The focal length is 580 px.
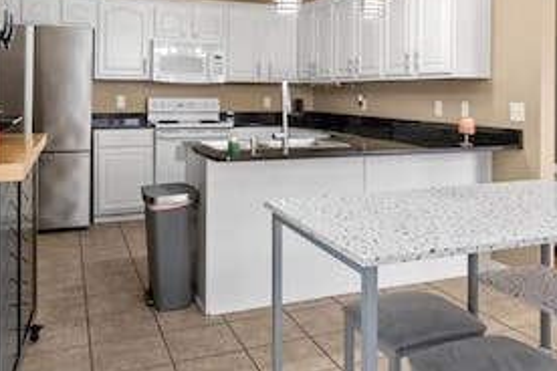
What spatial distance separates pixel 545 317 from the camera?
79.1 inches

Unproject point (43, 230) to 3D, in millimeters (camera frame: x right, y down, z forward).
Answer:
(-2033, 376, 5290)

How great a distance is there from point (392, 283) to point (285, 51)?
11.4 feet

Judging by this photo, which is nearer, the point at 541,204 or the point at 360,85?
the point at 541,204

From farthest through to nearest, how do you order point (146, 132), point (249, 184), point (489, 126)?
point (146, 132) > point (489, 126) > point (249, 184)

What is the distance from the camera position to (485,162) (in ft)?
13.1

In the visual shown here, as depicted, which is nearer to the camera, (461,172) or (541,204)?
(541,204)

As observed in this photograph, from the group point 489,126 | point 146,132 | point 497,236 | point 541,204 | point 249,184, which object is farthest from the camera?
point 146,132

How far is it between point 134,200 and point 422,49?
122 inches

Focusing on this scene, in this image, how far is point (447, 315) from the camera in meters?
1.68

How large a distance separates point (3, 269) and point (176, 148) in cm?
389

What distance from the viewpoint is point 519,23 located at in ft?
12.5

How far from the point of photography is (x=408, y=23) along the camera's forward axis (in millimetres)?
4443

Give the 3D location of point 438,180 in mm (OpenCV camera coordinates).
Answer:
(1084, -43, 3867)

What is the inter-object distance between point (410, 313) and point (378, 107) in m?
4.27

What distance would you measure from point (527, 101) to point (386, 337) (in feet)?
9.14

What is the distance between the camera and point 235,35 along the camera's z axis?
247 inches

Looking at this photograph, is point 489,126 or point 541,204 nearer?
point 541,204

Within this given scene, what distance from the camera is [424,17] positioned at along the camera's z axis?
427 centimetres

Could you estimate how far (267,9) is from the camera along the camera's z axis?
251 inches

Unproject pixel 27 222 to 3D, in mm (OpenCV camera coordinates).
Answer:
(-1192, 167, 2902)

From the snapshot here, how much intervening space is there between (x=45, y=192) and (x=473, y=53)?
148 inches

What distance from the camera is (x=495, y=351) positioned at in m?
1.38
